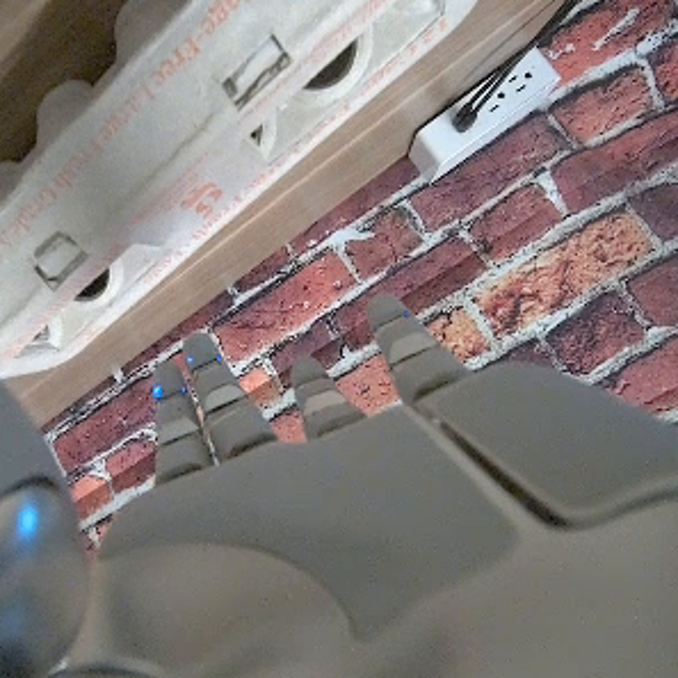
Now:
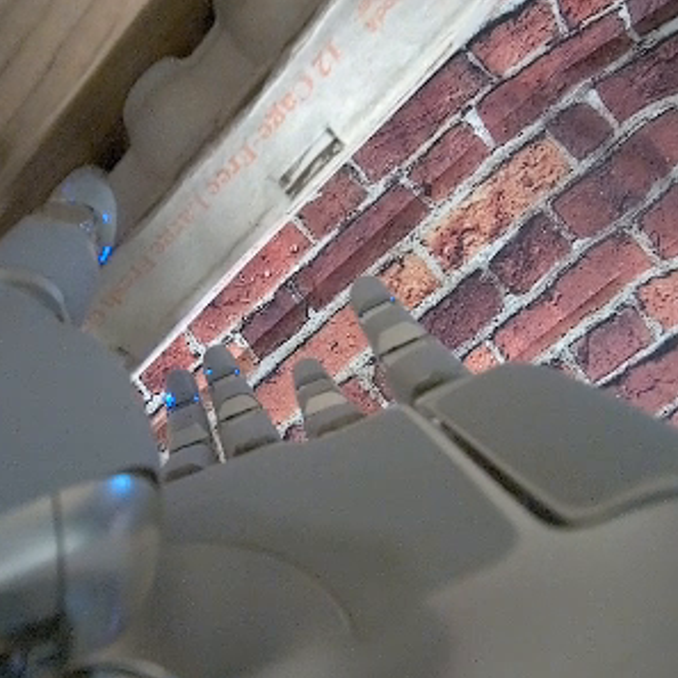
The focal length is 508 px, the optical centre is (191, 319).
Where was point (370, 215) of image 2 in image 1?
[422, 264]
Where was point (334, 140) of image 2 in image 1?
[281, 53]
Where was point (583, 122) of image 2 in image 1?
[674, 202]
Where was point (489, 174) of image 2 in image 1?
[558, 241]
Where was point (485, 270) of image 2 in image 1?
[541, 341]
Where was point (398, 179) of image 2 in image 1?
[457, 231]
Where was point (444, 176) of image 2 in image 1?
[507, 236]
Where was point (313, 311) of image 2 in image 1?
[348, 351]
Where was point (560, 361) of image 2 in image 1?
hidden
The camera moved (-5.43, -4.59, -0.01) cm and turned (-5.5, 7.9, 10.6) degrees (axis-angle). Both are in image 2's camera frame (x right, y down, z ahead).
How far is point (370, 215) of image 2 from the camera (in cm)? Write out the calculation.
Same point in image 1: (422, 264)
Lens distortion: small, but non-square pixels can throw off triangulation
Estimated depth ≈ 65.3 cm
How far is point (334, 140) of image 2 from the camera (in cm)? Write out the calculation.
Same point in image 1: (281, 53)
Lens distortion: small, but non-square pixels can throw off triangulation
Estimated depth ≈ 15.6 cm
